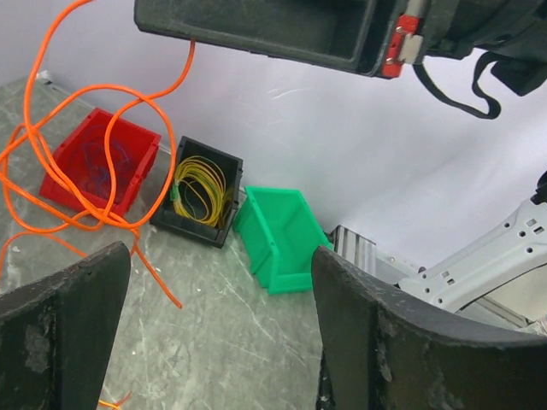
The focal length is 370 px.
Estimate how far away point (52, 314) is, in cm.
8.5
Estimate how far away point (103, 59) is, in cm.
72.9
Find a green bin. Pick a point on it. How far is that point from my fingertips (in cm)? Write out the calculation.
Where the fingertips would meet: pixel (218, 250), depth: about 14.9 cm
Green bin: pixel (294, 237), depth: about 68.5 cm
Ahead = object depth - fingertip depth = 68.5 - 14.9 = 53.6 cm
Right of the fingertips: about 11.8 cm
Down from the fingertips: about 3.8 cm
Distance = sqrt(ahead^2 + right^2 + down^2) = sqrt(53.6^2 + 11.8^2 + 3.8^2) = 55.0 cm
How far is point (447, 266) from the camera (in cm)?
44.8
